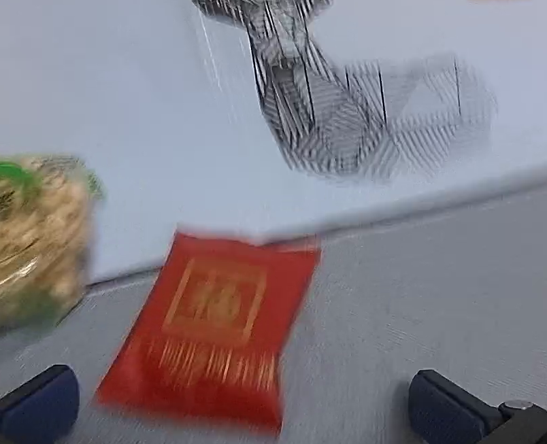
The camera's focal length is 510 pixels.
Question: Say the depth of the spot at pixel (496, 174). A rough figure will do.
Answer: 214 mm

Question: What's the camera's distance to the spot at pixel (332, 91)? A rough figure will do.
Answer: 235 mm

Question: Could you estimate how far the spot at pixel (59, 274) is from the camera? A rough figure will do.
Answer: 158 mm

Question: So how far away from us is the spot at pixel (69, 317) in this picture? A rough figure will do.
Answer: 159 mm

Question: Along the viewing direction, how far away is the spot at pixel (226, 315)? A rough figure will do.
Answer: 155 mm

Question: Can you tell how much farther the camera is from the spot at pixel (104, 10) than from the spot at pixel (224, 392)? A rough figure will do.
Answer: 97 mm

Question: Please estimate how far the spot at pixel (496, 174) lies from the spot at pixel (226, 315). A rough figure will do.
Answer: 139 mm

